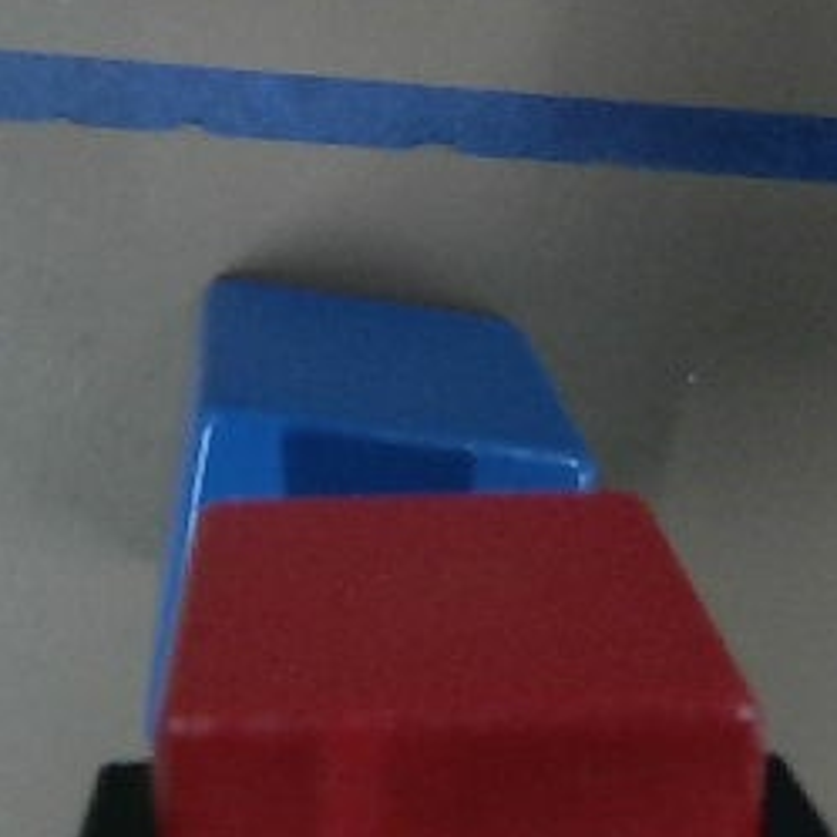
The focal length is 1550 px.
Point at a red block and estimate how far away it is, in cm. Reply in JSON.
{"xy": [462, 751], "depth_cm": 12.3}
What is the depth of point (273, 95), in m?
0.223
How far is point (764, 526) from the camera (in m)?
0.250
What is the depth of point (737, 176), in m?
0.231
